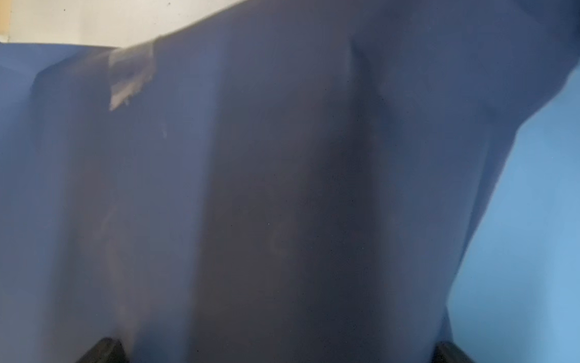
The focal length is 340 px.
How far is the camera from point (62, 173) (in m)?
0.12

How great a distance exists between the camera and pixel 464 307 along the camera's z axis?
0.384ft

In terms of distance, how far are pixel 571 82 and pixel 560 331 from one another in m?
0.07

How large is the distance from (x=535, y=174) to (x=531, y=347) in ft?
0.16

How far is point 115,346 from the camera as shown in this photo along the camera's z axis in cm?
9.1

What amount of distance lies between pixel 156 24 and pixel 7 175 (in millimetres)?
125

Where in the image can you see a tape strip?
(131, 75)

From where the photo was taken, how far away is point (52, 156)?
0.407ft

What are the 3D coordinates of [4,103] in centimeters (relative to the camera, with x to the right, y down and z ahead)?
(-11.3, -2.9, 13.1)

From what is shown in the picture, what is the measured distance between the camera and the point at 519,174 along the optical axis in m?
0.11

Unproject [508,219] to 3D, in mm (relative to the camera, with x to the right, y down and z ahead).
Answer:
(69, 11, 111)

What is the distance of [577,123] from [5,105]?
0.20m

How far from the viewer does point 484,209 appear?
4.47 inches

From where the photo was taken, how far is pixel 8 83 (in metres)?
0.13

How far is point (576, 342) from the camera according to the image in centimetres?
10.3
